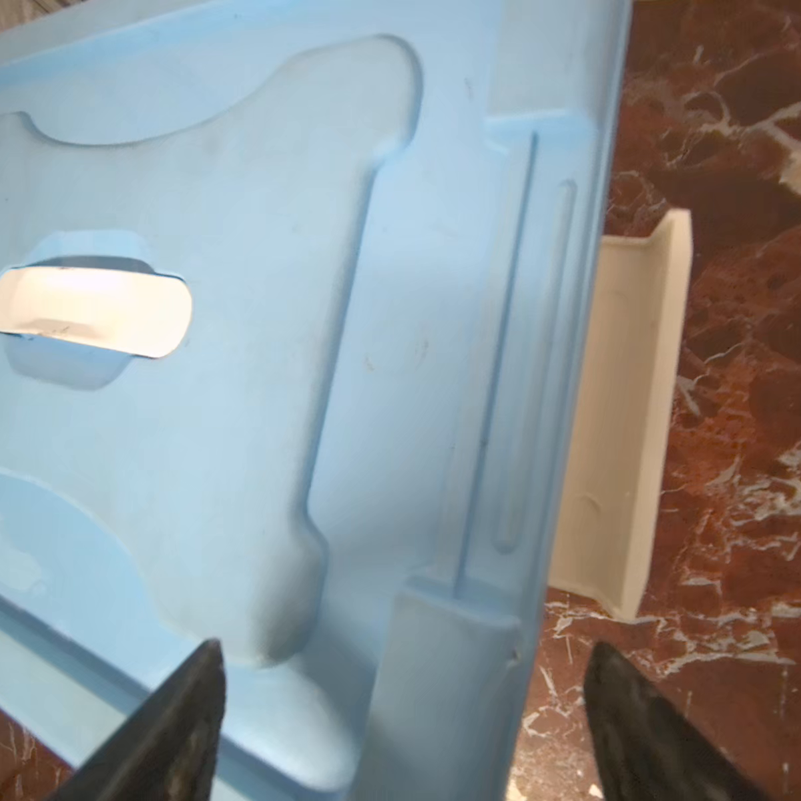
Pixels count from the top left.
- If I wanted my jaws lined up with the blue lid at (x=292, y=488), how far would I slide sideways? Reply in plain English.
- The arm's lateral step to align the jaws with the blue lid at (x=292, y=488) is 24 mm left.
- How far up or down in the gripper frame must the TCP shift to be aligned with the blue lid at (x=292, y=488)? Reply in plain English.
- The up/down move of the end effector in its own frame that lines it up with the blue lid at (x=292, y=488) is 21 mm up.
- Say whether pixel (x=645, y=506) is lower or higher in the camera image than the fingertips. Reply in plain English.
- In the camera image, pixel (x=645, y=506) appears higher than the fingertips.
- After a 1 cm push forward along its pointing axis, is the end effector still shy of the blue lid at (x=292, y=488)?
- yep
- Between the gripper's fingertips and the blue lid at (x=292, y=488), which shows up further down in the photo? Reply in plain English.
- In the photo, the gripper's fingertips appear further down.
